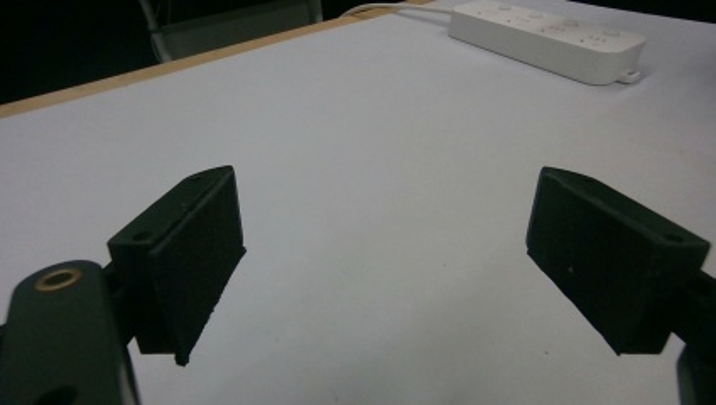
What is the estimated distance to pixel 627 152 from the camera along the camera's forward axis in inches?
10.26

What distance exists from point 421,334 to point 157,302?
0.123 m

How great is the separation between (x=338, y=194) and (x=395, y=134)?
85 mm

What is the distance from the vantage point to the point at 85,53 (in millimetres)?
1264

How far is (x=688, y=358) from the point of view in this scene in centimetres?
6.6

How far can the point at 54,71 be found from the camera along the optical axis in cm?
125.9

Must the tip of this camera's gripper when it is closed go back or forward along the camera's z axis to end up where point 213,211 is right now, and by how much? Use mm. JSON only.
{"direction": "back", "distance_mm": 26}

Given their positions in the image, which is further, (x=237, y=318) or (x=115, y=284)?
(x=237, y=318)

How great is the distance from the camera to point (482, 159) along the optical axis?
0.263 m

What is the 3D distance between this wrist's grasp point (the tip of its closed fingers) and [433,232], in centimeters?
10.8

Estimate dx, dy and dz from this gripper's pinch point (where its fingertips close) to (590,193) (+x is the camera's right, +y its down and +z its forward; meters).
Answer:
(0.044, -0.004, -0.028)

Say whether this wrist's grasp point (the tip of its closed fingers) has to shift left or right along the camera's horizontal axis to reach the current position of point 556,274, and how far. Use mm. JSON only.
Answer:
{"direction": "right", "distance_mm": 41}

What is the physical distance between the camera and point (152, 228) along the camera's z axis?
0.070 meters

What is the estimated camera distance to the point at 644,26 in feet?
1.511

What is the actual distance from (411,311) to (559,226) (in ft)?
0.321

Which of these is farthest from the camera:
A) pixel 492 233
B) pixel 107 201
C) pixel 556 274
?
pixel 107 201

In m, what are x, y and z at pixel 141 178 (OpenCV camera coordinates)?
(-0.160, -0.018, 0.269)

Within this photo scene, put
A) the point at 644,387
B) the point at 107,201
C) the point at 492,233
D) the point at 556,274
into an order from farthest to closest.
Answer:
the point at 107,201 → the point at 492,233 → the point at 644,387 → the point at 556,274

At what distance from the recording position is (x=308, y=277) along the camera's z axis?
0.192 meters

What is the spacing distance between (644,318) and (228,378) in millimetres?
148

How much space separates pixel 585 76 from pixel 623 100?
4.2 centimetres

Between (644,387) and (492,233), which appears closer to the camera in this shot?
(644,387)

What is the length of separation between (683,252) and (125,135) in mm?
370

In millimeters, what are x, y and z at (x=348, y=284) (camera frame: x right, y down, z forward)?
(-5, 42, 188)

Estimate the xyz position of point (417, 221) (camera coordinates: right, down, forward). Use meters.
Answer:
(0.036, 0.011, 0.220)

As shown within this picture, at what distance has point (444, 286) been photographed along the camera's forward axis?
184 millimetres

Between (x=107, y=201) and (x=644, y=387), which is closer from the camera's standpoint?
(x=644, y=387)
